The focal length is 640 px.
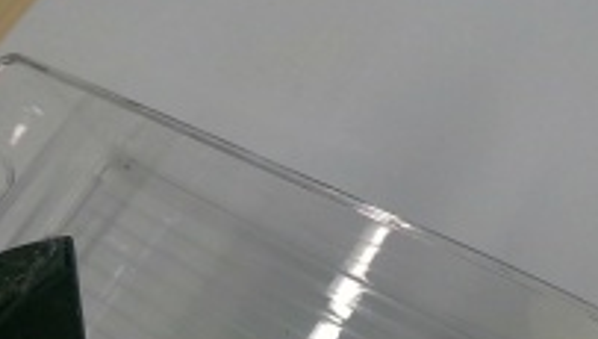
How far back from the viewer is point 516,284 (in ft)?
0.776

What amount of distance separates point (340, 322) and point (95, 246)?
127mm

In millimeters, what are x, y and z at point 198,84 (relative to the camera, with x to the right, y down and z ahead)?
(-51, -44, 340)

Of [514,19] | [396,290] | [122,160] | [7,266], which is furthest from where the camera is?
[122,160]

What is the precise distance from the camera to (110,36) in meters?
0.380

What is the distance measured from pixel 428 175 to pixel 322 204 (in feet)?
0.156

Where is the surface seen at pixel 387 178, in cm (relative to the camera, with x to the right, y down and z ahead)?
(3.9, 0.4, 27.7)

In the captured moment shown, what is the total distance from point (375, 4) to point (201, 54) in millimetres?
95

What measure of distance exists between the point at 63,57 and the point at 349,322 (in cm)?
24.1

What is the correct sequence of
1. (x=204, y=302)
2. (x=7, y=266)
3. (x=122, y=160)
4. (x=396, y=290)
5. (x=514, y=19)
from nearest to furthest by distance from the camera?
(x=7, y=266) → (x=396, y=290) → (x=204, y=302) → (x=514, y=19) → (x=122, y=160)

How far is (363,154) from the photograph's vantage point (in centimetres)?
28.7

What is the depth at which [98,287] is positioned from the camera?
29.5cm

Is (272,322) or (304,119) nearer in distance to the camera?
(272,322)

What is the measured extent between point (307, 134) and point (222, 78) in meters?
0.063

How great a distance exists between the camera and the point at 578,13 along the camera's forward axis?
288 mm

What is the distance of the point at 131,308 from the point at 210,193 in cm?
6.3

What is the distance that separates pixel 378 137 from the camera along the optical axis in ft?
0.949

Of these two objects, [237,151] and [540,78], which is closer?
[540,78]

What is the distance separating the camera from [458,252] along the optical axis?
0.251 m

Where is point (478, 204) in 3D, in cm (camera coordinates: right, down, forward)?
(7.4, 1.5, 25.9)

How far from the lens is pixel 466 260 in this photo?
0.816 ft

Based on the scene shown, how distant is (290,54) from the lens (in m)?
0.330

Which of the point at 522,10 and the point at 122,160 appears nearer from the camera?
the point at 522,10
